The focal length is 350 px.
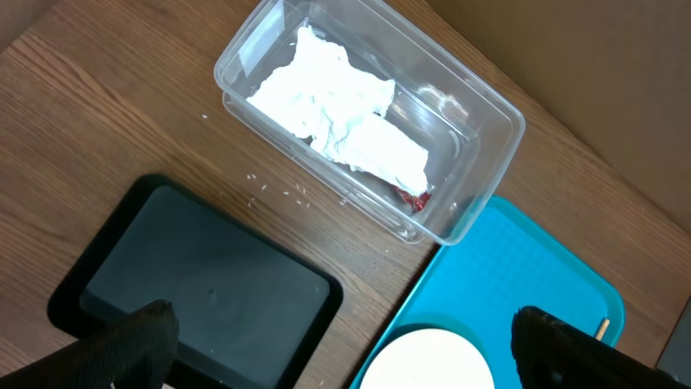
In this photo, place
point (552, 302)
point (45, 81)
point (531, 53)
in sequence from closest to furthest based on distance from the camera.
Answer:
point (45, 81) → point (531, 53) → point (552, 302)

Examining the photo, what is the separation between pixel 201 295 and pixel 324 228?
168 mm

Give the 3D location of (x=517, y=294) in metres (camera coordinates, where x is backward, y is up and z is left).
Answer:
(-0.504, -0.142, -0.245)

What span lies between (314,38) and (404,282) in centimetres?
34.5

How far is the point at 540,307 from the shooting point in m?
0.509

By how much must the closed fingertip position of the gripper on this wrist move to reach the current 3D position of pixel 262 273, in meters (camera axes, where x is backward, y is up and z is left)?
(-0.339, -0.063, 0.104)

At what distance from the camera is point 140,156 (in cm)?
41.9

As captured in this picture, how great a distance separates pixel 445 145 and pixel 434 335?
10.17 inches

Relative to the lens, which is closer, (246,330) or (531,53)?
(246,330)

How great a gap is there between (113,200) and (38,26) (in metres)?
0.224

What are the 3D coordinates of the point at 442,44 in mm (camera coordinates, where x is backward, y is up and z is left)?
(-519, 224, -140)

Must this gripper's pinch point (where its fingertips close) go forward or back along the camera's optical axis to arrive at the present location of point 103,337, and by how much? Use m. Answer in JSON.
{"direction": "back", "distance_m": 0.026}

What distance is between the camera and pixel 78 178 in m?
0.403

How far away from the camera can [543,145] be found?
53.8cm

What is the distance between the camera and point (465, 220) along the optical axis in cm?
39.5

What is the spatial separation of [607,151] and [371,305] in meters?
0.432

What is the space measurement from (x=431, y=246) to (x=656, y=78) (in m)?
0.324

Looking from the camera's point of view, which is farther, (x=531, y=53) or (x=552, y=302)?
(x=552, y=302)

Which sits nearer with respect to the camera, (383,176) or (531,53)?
(383,176)

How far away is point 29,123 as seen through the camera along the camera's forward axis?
1.309 feet

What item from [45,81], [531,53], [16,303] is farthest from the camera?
[531,53]

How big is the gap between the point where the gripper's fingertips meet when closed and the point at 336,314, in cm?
37.4

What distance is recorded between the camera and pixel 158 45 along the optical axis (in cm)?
43.5

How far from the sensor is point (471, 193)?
44.6 cm

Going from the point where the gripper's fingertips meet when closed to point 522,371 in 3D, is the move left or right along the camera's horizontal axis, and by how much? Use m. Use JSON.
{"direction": "right", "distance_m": 0.047}

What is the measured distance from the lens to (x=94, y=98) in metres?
0.415

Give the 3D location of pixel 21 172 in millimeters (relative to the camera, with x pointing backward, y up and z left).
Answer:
(-392, 26, 370)
